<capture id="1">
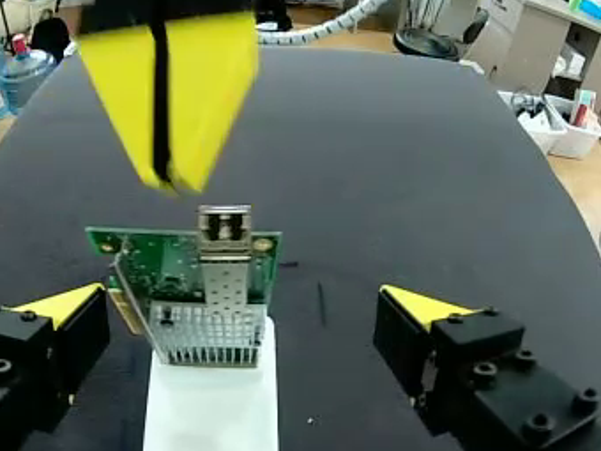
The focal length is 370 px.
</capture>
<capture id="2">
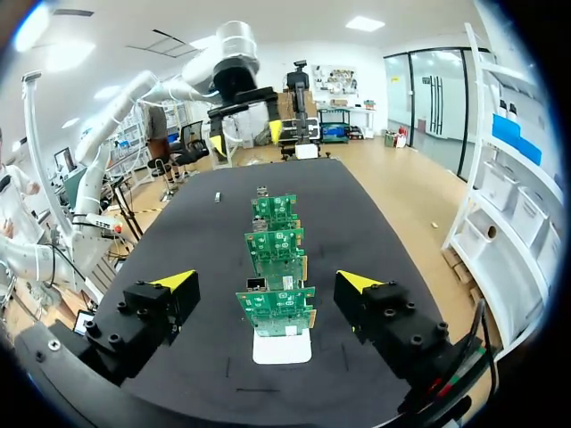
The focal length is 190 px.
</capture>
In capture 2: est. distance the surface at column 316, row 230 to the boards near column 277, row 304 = 28.8 cm
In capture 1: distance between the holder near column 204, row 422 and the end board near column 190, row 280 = 12.6 cm
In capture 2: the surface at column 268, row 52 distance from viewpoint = 287.3 cm
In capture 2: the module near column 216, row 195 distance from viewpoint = 61.4 cm
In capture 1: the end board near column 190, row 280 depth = 12.7 cm
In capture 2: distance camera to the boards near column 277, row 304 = 14.7 cm
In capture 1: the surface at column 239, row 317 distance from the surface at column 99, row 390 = 13.6 cm
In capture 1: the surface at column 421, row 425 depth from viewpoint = 22.2 cm
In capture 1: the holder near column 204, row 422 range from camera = 19.9 cm
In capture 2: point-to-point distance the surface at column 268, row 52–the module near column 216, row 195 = 389.2 cm
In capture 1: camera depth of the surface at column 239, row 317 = 14.9 cm
